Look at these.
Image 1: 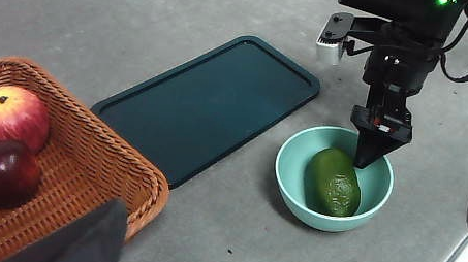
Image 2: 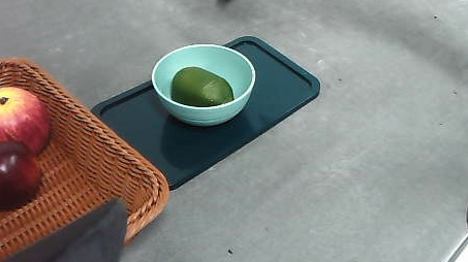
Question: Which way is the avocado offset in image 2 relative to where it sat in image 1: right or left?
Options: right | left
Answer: left

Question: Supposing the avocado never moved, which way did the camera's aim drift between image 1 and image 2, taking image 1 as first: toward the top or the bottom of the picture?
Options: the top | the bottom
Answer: the bottom

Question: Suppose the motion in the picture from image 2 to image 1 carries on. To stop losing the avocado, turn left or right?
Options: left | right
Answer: right

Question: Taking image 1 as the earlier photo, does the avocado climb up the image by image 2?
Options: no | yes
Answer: yes

